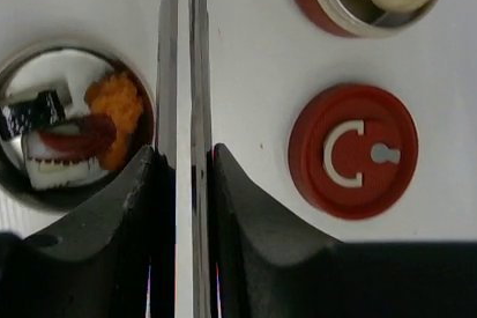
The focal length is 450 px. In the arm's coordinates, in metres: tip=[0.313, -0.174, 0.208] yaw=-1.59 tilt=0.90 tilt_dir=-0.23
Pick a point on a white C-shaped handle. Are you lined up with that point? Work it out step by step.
White C-shaped handle: at (355, 182)
Spot straight below the gripper: (123, 123)
Error right in the image ≈ 0.197 m
Error up in the image ≈ -0.055 m
Image right, in the arm's axes = (cos(yaw), sin(yaw)) = (cos(-1.59), sin(-1.59)) = (-0.019, -1.000)
Image up, in the arm's axes = (-sin(yaw), cos(yaw)) = (1.000, -0.019)
Move = error right · image right + error up · image up = 0.197 · (-0.019, -1.000) + (-0.055) · (1.000, -0.019) = (-0.059, -0.196) m
New position = tip + move = (0.313, -0.174) + (-0.059, -0.196) = (0.254, -0.370) m
Distance to move = √((-0.059)² + (-0.196)²) = 0.205 m
Lined up (within 0.02 m)? 0.205 ≥ 0.02, so no
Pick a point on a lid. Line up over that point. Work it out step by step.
Lid: at (352, 159)
Spot straight below the gripper: (123, 123)
Error right in the image ≈ 0.195 m
Error up in the image ≈ -0.035 m
Image right, in the arm's axes = (cos(yaw), sin(yaw)) = (cos(-1.59), sin(-1.59)) = (-0.019, -1.000)
Image up, in the arm's axes = (-sin(yaw), cos(yaw)) = (1.000, -0.019)
Move = error right · image right + error up · image up = 0.195 · (-0.019, -1.000) + (-0.035) · (1.000, -0.019) = (-0.039, -0.194) m
New position = tip + move = (0.313, -0.174) + (-0.039, -0.194) = (0.274, -0.368) m
Distance to move = √((-0.039)² + (-0.194)²) = 0.198 m
Lined up already (within 0.02 m)? 0.198 ≥ 0.02, so no
